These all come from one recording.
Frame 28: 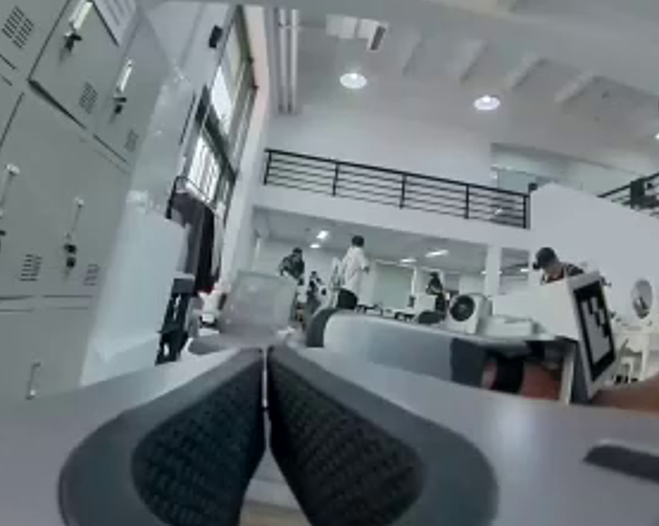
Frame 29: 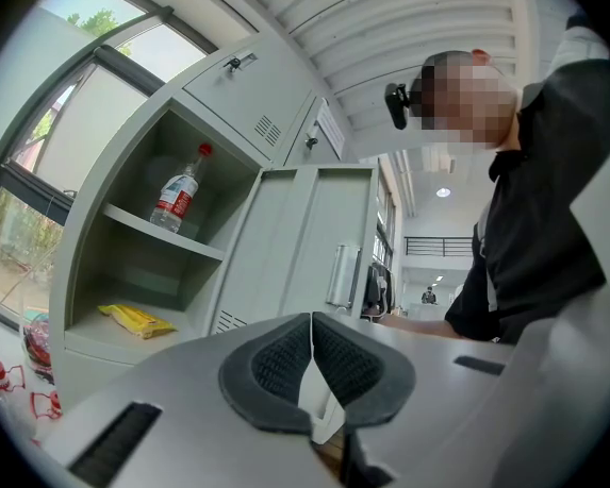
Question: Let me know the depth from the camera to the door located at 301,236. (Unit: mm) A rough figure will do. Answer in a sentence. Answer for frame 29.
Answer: The depth at the door located at 301,236 is 270mm.

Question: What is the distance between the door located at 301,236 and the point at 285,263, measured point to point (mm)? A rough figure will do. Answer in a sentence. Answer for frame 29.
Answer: The door located at 301,236 and the point at 285,263 are 52mm apart.

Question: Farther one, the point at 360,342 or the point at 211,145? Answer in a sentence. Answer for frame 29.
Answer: Of the point at 360,342 and the point at 211,145, the one with the larger depth is the point at 211,145.

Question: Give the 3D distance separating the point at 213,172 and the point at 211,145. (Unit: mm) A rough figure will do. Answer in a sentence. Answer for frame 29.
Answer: The segment joining the point at 213,172 and the point at 211,145 has a length of 129mm.

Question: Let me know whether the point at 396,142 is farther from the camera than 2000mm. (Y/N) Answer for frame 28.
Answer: Y

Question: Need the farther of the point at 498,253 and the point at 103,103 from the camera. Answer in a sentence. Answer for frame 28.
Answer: Checking the point at 498,253 against the point at 103,103, the farther from the camera turns out to be the point at 498,253.

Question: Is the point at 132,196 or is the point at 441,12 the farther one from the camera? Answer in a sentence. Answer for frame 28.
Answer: Of the point at 132,196 and the point at 441,12, the one farther from the camera is the point at 441,12.

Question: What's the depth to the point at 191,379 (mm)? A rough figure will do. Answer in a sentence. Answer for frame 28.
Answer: The distance from the camera to the point at 191,379 is 91mm.

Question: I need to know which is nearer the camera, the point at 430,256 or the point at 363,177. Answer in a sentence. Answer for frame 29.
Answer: From the camera's viewpoint, the closer of the point at 430,256 and the point at 363,177 is the point at 363,177.

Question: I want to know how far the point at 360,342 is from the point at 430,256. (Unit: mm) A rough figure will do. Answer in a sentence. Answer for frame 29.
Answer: The segment joining the point at 360,342 and the point at 430,256 has a length of 6266mm.

